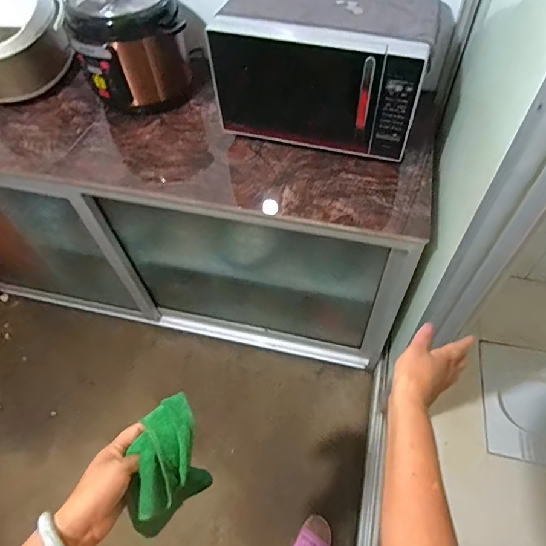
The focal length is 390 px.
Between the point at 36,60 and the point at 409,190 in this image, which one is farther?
the point at 36,60

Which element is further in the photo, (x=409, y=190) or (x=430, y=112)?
(x=430, y=112)

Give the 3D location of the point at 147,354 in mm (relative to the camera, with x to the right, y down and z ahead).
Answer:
(-484, 315, 1585)

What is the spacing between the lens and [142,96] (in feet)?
3.465

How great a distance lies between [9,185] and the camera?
1066 mm

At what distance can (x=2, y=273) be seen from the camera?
1.687 m

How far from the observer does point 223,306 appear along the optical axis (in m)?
1.521

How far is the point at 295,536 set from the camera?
1150 millimetres

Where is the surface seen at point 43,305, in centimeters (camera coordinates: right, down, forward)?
(-91.7, 12.8, 167.1)

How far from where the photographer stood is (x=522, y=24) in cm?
81.8

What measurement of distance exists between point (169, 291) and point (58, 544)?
3.627 feet

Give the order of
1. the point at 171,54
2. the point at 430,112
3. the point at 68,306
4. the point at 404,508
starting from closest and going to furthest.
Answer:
the point at 404,508 < the point at 171,54 < the point at 430,112 < the point at 68,306

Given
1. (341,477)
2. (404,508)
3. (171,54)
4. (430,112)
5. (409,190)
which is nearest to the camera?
(404,508)

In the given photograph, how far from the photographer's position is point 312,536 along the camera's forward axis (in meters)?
1.128

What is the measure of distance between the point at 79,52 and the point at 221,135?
368 mm

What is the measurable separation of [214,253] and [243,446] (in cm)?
66.5

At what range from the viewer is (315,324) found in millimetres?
1419

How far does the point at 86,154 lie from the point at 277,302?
0.769m

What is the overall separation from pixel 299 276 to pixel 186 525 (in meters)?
0.791

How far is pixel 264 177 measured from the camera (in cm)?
93.5

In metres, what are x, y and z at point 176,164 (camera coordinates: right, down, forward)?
(-0.232, -0.264, 0.975)

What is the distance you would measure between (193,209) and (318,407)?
2.774 ft

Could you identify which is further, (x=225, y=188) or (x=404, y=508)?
(x=225, y=188)
